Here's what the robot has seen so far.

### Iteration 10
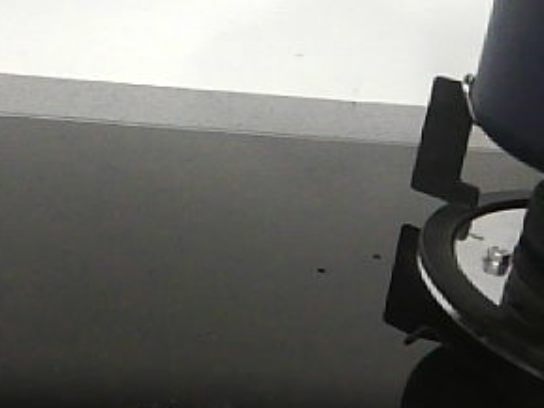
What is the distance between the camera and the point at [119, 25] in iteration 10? 550 millimetres
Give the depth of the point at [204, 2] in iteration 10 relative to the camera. 553 millimetres

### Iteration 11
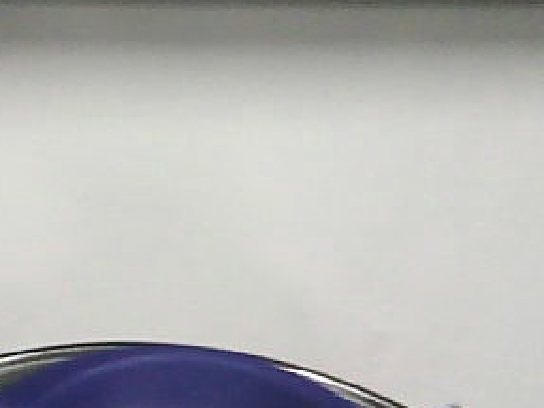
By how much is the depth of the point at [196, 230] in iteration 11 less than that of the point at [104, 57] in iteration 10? 126 millimetres
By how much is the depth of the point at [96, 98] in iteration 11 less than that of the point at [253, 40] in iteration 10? 181 millimetres
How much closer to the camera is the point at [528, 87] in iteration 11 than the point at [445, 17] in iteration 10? 112 millimetres
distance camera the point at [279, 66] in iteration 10 576 millimetres
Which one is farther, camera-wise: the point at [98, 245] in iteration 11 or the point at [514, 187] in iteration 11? The point at [514, 187] in iteration 11
